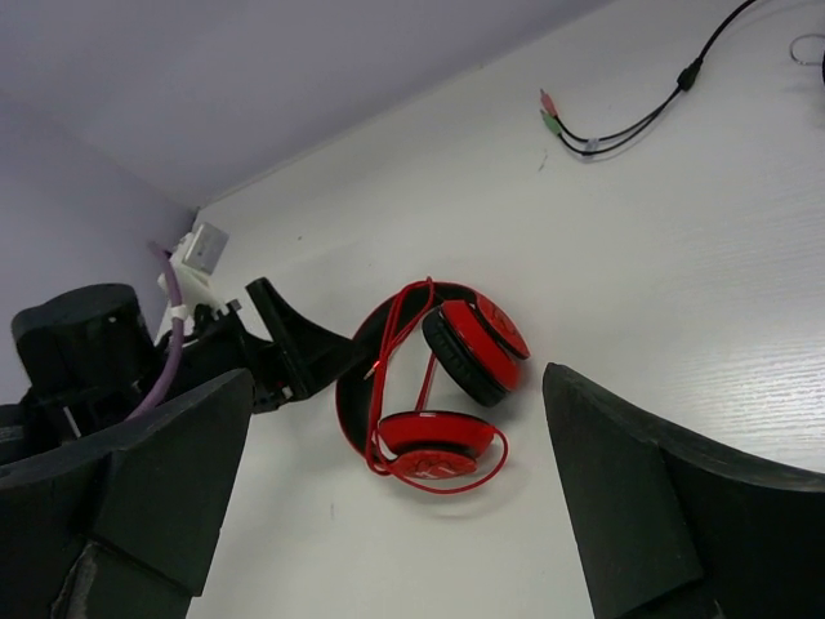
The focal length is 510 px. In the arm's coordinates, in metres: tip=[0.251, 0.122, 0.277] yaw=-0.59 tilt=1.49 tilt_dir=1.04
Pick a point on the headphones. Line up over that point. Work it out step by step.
Headphones: at (471, 335)
Spot straight below the gripper: (638, 525)
Gap right in the image ≈ -0.062 m
Gap up in the image ≈ 0.118 m
Image right, in the arm's axes = (cos(yaw), sin(yaw)) = (cos(-0.59), sin(-0.59)) = (0.831, -0.556)
Image up, in the arm's axes = (-sin(yaw), cos(yaw)) = (0.556, 0.831)
Move = gap right × image right + gap up × image up = -0.062 × (0.831, -0.556) + 0.118 × (0.556, 0.831) = (0.014, 0.133) m
Goal = tip + move = (0.251, 0.122) + (0.014, 0.133) = (0.265, 0.255) m
Length of the move = √(0.014² + 0.133²) = 0.134 m
Lined up already (within 0.02 m)? 0.134 ≥ 0.02, so no
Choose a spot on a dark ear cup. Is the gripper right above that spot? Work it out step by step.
Dark ear cup: at (456, 360)
Spot straight below the gripper: (638, 525)
Gap right in the image ≈ -0.078 m
Gap up in the image ≈ 0.107 m
Image right, in the arm's axes = (cos(yaw), sin(yaw)) = (cos(-0.59), sin(-0.59)) = (0.831, -0.556)
Image up, in the arm's axes = (-sin(yaw), cos(yaw)) = (0.556, 0.831)
Move = gap right × image right + gap up × image up = -0.078 × (0.831, -0.556) + 0.107 × (0.556, 0.831) = (-0.005, 0.132) m
Goal = tip + move = (0.251, 0.122) + (-0.005, 0.132) = (0.246, 0.254) m
Length of the move = √((-0.005)² + 0.132²) = 0.132 m
Lined up (within 0.02 m)? 0.132 ≥ 0.02, so no
